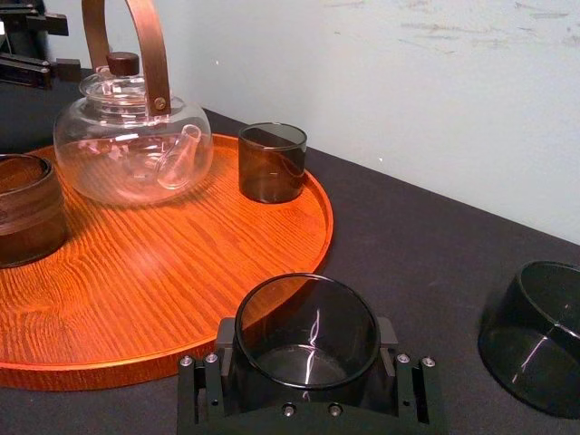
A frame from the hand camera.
camera to the surface at (58, 371) distance pls Answer: Roughly 178 mm from the viewpoint.
The surface at (326, 150) and the surface at (321, 361): distance? Answer: Looks like 358 mm.
Depth estimate for the surface at (178, 302), please. Answer: Somewhere near 242 mm.
What distance is the surface at (321, 361) from the camera at? Answer: About 196 mm.
Could you check if the surface at (462, 274) is closer to the camera than 680 mm? Reply YES or NO. Answer: YES
Distance of the surface at (485, 264) from the lens? Answer: Close to 309 mm.
